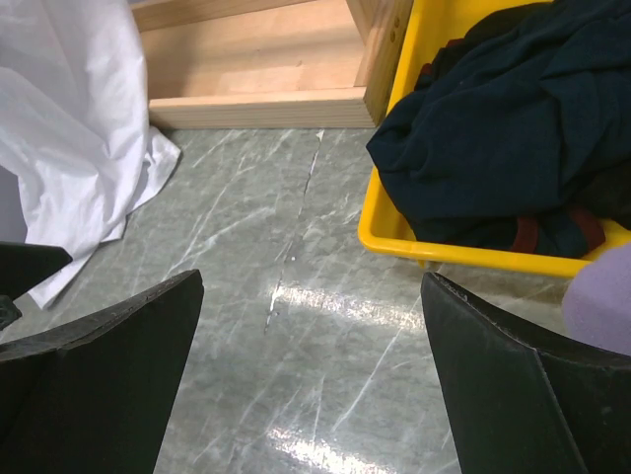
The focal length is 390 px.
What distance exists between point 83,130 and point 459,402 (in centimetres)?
61.5

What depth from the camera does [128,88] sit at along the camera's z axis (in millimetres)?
552

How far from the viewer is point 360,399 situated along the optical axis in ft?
1.117

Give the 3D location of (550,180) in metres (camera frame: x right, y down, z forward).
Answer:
(0.162, -0.039, 0.273)

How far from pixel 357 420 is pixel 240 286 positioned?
0.190 metres

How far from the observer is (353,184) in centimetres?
42.7

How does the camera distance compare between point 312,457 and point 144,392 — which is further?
point 312,457

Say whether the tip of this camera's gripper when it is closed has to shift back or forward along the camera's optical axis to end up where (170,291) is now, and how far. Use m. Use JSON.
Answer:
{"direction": "back", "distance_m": 0.028}

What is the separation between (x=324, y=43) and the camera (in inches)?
20.55

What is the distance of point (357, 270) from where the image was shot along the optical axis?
0.387m

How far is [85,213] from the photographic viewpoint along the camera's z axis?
54.4cm

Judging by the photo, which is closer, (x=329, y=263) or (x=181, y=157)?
(x=329, y=263)

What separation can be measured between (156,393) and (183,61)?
660 millimetres

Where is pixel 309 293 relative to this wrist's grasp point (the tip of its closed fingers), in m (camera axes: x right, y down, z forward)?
(-0.009, 0.042, 0.250)

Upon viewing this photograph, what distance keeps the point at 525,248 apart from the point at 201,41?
0.607 meters

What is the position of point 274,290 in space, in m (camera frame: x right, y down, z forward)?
(-0.052, 0.060, 0.416)

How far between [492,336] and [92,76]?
648 mm

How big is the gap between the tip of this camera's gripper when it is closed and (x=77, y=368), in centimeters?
8.5

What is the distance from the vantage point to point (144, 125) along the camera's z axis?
55.2 cm

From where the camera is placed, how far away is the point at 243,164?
0.506m

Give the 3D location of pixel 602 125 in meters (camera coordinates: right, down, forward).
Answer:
(0.198, -0.077, 0.271)

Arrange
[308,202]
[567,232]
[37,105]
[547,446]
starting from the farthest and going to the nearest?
[37,105], [308,202], [567,232], [547,446]

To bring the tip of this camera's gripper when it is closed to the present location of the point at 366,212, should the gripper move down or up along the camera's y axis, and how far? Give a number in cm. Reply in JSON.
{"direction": "up", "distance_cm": 3.8}

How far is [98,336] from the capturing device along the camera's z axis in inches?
3.32

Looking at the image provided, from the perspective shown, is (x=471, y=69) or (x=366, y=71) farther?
(x=366, y=71)

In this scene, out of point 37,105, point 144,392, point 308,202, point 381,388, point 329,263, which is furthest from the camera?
point 37,105

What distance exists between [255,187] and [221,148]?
0.097 metres
